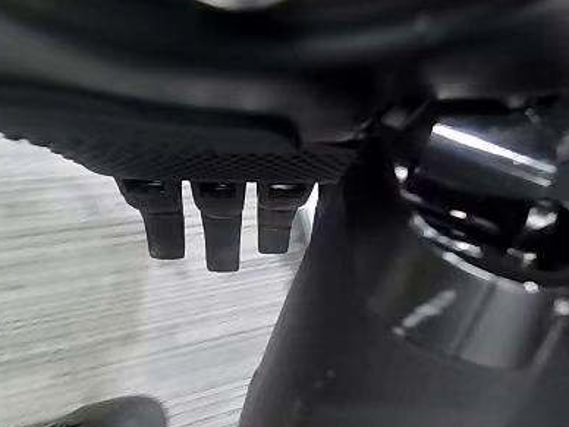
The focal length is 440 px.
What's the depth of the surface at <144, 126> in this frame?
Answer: about 0.064 m
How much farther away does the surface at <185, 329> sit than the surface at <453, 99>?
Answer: about 0.504 m
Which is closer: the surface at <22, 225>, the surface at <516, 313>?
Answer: the surface at <516, 313>
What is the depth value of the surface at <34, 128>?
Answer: about 0.065 m
